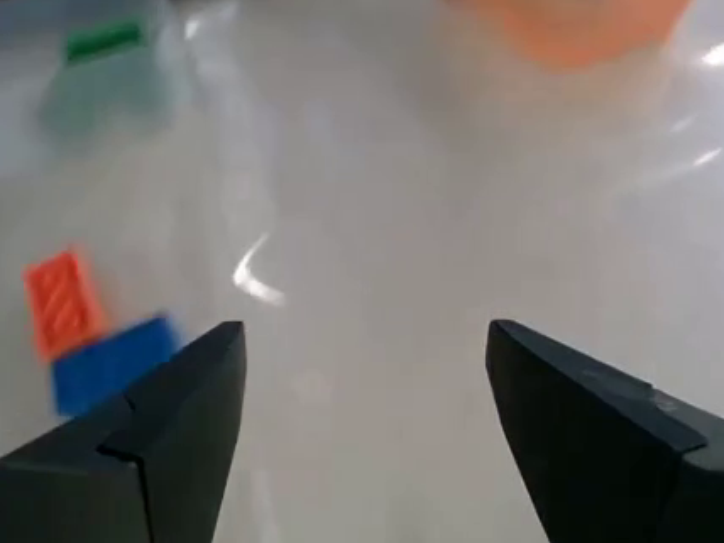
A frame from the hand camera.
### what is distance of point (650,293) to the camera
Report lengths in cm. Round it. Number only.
28

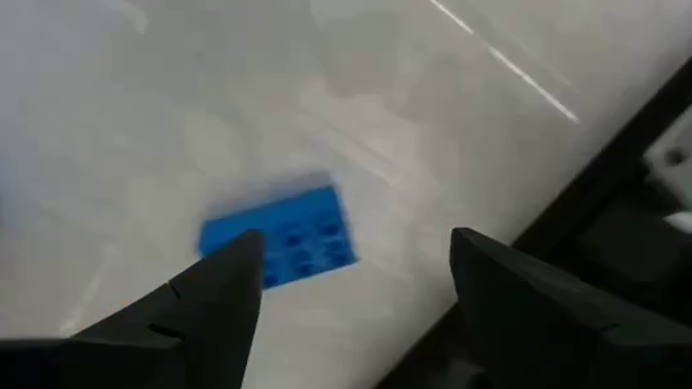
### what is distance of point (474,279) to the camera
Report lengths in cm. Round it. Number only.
9

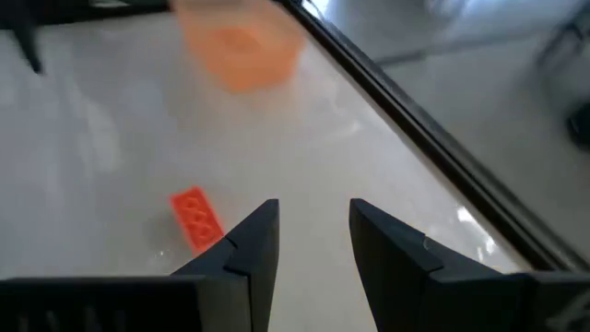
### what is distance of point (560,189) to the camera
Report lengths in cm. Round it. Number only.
153

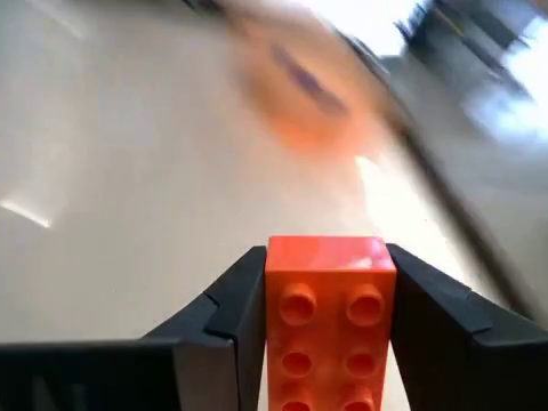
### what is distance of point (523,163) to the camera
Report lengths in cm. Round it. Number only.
254

